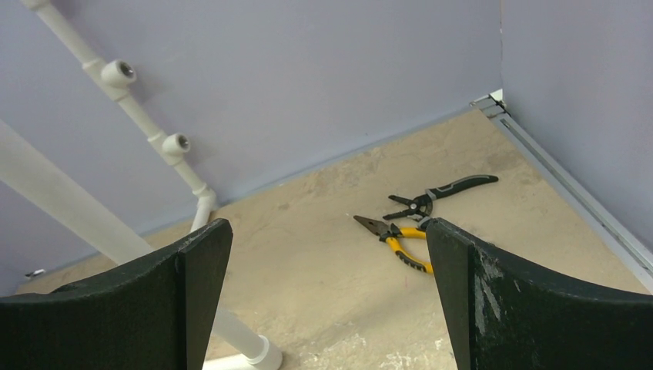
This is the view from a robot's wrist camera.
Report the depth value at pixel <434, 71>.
607 millimeters
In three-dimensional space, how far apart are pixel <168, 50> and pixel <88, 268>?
523 millimeters
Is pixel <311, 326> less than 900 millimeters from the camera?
yes
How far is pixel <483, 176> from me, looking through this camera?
494 millimeters
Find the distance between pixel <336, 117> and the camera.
644 millimeters
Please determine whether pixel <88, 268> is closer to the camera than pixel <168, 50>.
no
